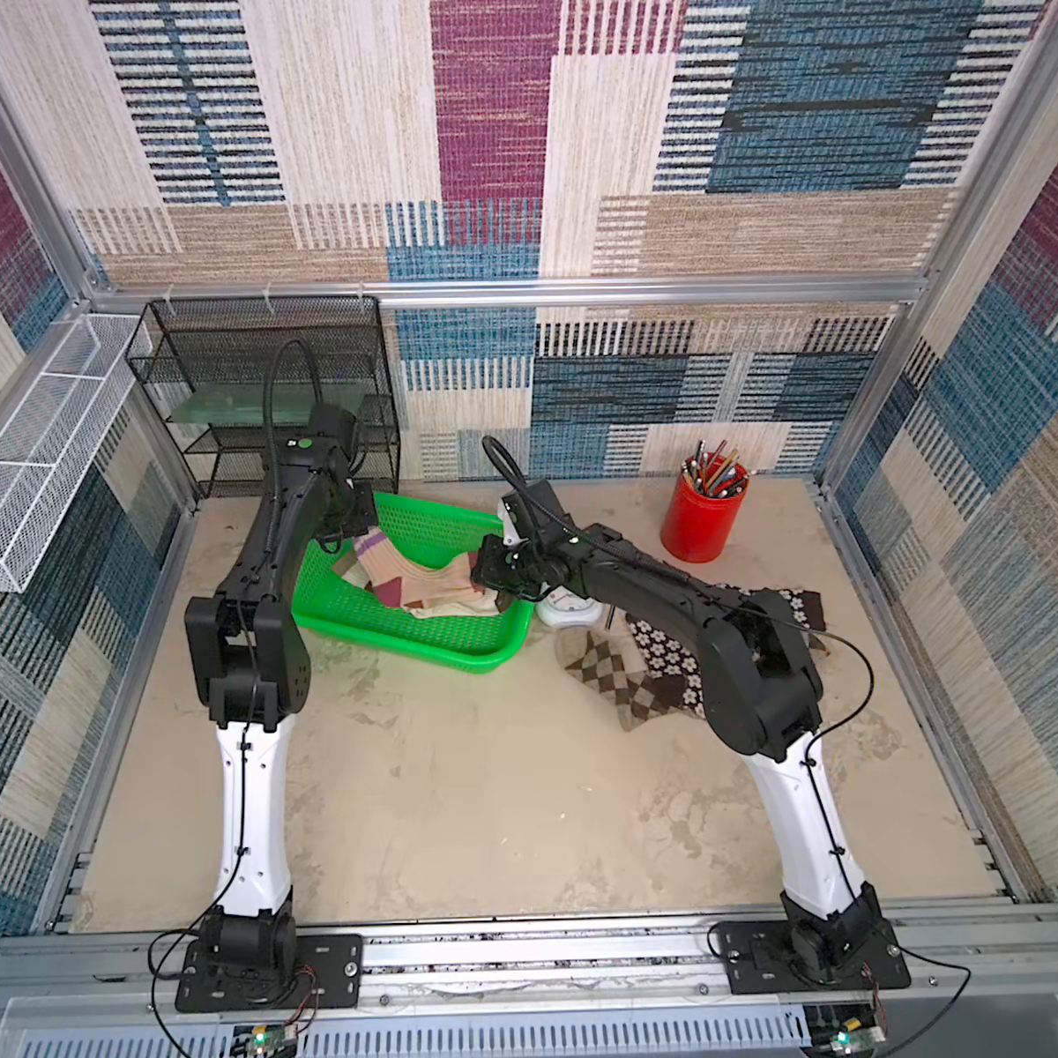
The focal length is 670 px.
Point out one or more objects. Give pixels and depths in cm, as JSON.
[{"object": "red pencil cup", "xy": [700, 509], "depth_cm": 101.0}]
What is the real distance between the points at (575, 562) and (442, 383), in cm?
49.6
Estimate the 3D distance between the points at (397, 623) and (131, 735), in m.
0.401
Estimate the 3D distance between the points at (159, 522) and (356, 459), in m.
0.504
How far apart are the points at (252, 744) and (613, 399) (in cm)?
80.6
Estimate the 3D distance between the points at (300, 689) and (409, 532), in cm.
48.3
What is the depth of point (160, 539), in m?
1.182
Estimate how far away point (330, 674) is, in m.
0.996
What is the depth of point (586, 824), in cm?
85.2
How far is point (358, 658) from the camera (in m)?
1.006
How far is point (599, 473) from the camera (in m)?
1.265
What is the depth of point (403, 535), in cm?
111.5
